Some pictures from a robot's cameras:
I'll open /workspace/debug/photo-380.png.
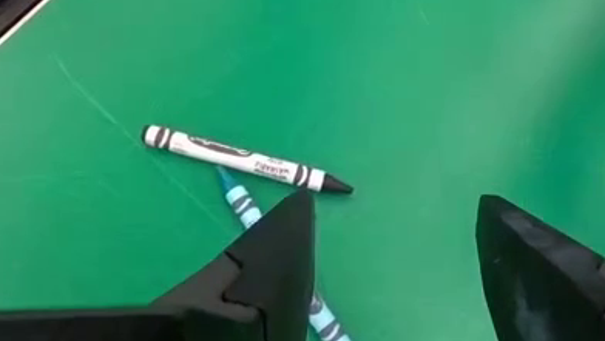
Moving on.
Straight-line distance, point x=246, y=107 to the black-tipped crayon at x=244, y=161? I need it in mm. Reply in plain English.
It comes to 30 millimetres.
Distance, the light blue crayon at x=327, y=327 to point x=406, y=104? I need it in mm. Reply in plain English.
Just about 111 millimetres.
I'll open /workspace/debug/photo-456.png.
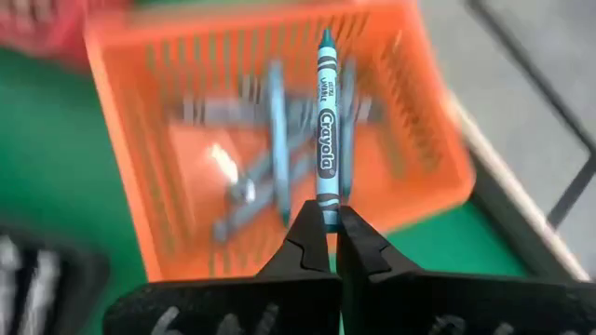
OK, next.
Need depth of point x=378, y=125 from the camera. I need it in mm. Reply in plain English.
I'd say 197 millimetres.
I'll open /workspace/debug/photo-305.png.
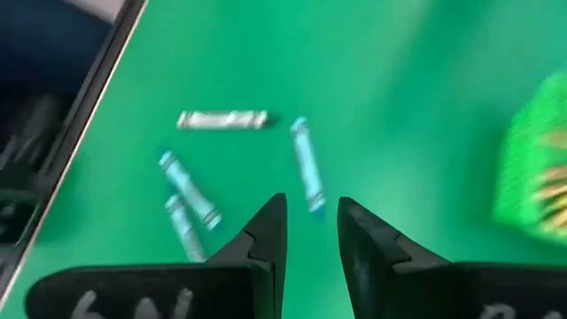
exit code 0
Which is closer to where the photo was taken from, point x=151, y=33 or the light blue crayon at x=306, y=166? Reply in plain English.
I'd say the light blue crayon at x=306, y=166.
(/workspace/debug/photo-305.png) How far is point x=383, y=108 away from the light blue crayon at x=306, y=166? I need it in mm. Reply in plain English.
About 88 millimetres, straight-line.
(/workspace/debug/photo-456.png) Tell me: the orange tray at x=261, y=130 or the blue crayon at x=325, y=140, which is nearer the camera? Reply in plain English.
It's the blue crayon.
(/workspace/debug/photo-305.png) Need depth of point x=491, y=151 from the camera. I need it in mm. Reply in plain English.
Estimated at 247 millimetres.
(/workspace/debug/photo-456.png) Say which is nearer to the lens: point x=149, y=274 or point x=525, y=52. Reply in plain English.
Point x=149, y=274 is the nearer one.
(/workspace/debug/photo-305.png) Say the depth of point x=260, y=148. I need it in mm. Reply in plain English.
Its depth is about 258 millimetres.
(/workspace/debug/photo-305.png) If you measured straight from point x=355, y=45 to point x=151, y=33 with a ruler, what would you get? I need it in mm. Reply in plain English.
My estimate is 205 millimetres.
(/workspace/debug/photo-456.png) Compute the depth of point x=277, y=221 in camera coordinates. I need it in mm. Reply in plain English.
About 178 millimetres from the camera.
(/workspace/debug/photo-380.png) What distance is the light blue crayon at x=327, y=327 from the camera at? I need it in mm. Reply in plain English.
Around 196 millimetres.
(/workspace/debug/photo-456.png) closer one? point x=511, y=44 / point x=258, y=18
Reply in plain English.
The nearer one is point x=258, y=18.
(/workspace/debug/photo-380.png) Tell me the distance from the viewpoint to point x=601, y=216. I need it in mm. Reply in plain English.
The camera is 224 millimetres from point x=601, y=216.
